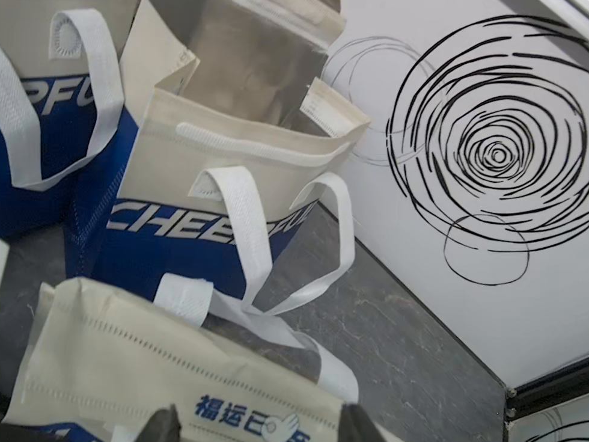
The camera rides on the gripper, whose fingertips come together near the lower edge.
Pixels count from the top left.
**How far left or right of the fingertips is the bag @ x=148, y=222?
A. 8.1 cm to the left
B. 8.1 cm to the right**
A

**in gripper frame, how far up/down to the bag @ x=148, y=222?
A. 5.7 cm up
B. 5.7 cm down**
B

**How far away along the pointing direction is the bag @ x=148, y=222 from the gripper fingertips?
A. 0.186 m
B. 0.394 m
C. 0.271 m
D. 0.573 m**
A

